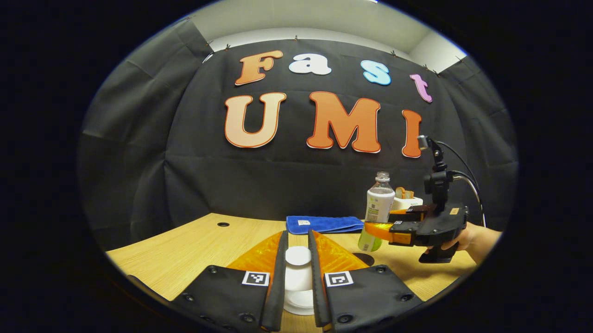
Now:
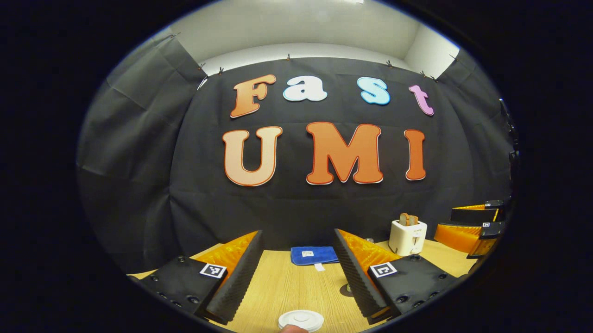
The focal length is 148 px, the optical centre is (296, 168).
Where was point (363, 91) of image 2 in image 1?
[365, 71]
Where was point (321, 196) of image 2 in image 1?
[320, 160]
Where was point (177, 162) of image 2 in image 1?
[176, 127]
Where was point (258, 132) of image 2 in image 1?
[262, 97]
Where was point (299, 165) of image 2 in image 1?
[300, 129]
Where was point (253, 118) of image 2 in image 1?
[258, 86]
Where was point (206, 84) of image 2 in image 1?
[212, 58]
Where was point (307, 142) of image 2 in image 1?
[309, 108]
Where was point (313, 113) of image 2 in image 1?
[316, 84]
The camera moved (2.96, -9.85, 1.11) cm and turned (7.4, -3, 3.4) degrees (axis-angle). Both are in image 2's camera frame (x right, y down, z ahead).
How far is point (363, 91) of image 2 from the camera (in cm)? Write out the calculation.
Same point in image 1: (365, 71)
Lens distortion: too large to triangulate
Depth ≈ 69.4 cm
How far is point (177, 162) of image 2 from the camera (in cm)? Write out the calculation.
Same point in image 1: (176, 127)
Lens distortion: too large to triangulate
Depth ≈ 61.5 cm
